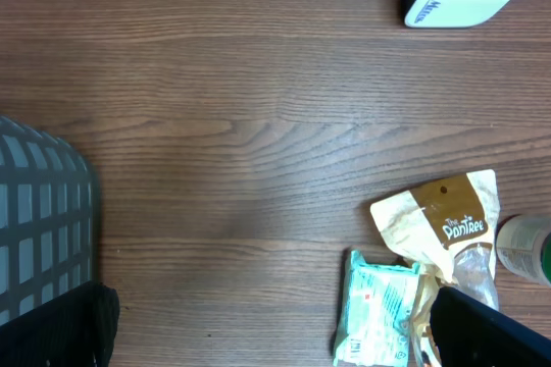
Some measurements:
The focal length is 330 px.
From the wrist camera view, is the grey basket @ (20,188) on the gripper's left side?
Yes.
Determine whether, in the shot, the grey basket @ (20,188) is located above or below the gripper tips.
Above.
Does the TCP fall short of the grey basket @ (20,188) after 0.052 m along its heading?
Yes.
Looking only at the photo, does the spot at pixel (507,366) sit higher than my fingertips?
No.
